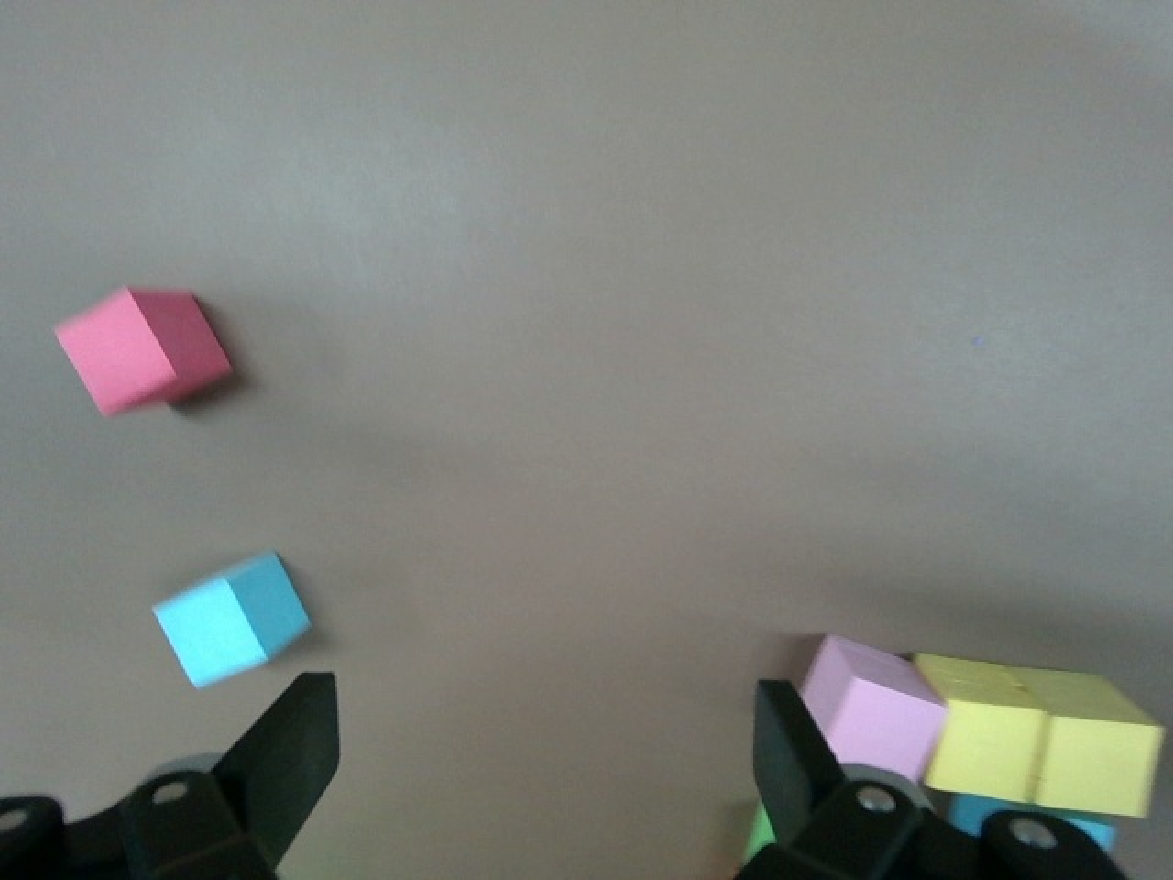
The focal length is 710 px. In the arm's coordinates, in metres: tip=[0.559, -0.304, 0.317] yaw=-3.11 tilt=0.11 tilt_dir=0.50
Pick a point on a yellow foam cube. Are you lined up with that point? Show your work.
Yellow foam cube: at (1102, 743)
Going straight down, the gripper lands at: (625, 473)
Gap right in the image ≈ 0.282 m
Gap up in the image ≈ -0.151 m
Image right, in the arm's axes = (cos(yaw), sin(yaw)) = (cos(-3.11), sin(-3.11)) = (-1.000, -0.032)
Image up, in the arm's axes = (-sin(yaw), cos(yaw)) = (0.032, -1.000)
Move = gap right × image right + gap up × image up = 0.282 × (-1.000, -0.032) + (-0.151) × (0.032, -1.000) = (-0.287, 0.142) m
Goal = tip + move = (0.559, -0.304) + (-0.287, 0.142) = (0.272, -0.162) m
Distance to move = √((-0.287)² + 0.142²) = 0.320 m
Lined up (within 0.02 m)? 0.320 ≥ 0.02, so no
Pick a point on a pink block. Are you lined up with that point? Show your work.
Pink block: at (143, 347)
Going straight down, the gripper lands at: (625, 473)
Gap right in the image ≈ -0.296 m
Gap up in the image ≈ 0.091 m
Image right, in the arm's axes = (cos(yaw), sin(yaw)) = (cos(-3.11), sin(-3.11)) = (-1.000, -0.032)
Image up, in the arm's axes = (-sin(yaw), cos(yaw)) = (0.032, -1.000)
Move = gap right × image right + gap up × image up = -0.296 × (-1.000, -0.032) + 0.091 × (0.032, -1.000) = (0.299, -0.082) m
Goal = tip + move = (0.559, -0.304) + (0.299, -0.082) = (0.858, -0.386) m
Distance to move = √(0.299² + (-0.082)²) = 0.310 m
Lined up (within 0.02 m)? 0.310 ≥ 0.02, so no
